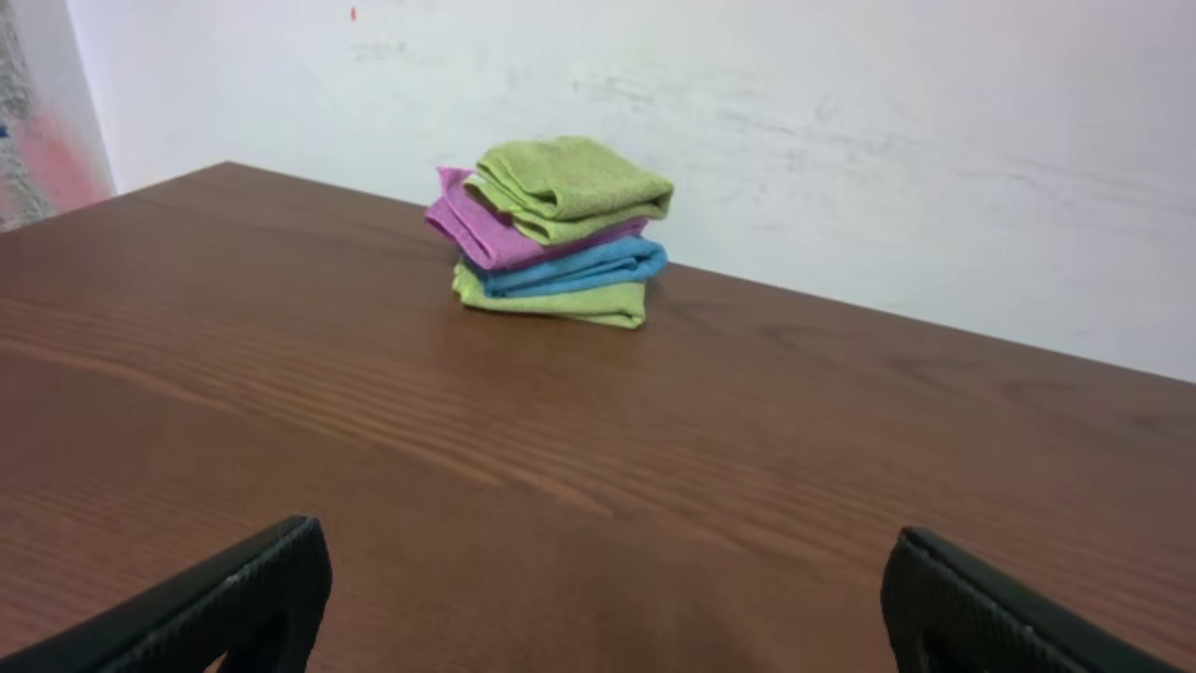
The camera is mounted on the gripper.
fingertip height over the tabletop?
16.9 cm

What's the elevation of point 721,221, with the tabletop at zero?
4.4 cm

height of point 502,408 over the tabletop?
0.0 cm

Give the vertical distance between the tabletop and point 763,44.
21.2 cm

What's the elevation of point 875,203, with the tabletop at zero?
9.6 cm

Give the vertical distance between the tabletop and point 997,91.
21.1 cm

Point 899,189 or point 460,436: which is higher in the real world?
Point 899,189

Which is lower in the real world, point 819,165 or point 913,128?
Point 819,165

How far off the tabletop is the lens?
24.6 cm

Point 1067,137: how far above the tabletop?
18.6 cm

